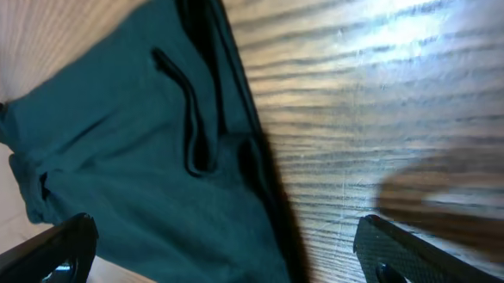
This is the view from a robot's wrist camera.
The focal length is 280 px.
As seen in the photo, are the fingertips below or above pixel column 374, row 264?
above
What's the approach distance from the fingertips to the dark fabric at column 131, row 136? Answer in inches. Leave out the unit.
4.4
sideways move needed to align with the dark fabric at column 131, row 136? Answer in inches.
left: 2.7
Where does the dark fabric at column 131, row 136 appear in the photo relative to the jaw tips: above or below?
above
